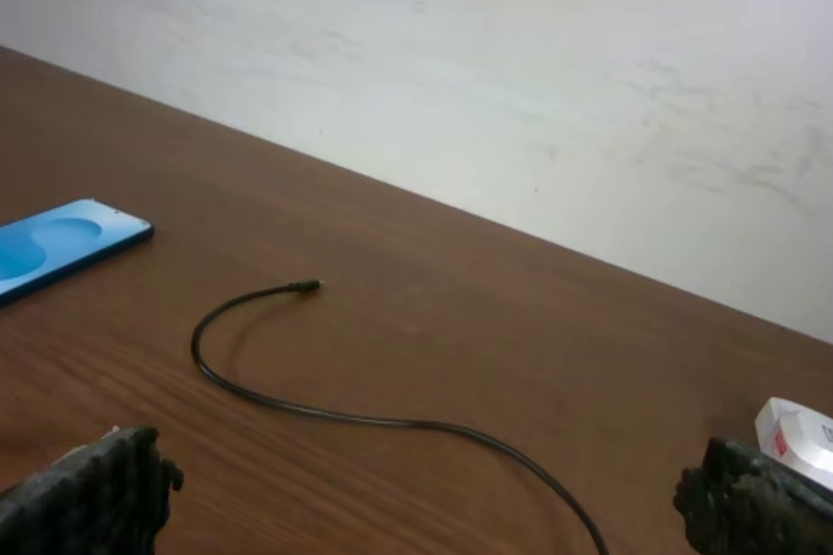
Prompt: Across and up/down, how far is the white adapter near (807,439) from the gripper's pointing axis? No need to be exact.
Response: Right 9 inches and down 7 inches.

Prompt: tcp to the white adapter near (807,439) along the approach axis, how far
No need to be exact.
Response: 7 inches.

